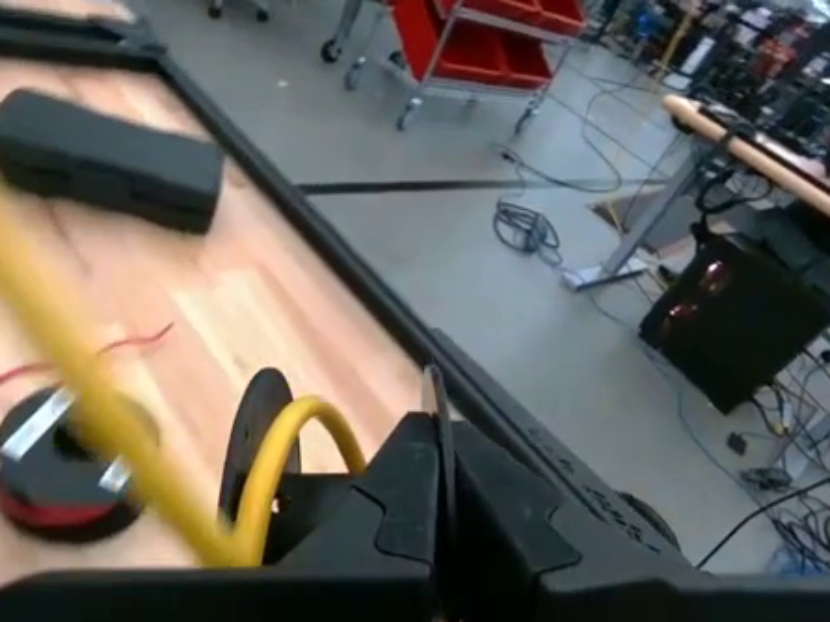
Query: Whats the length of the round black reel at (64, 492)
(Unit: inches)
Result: 2.7 inches
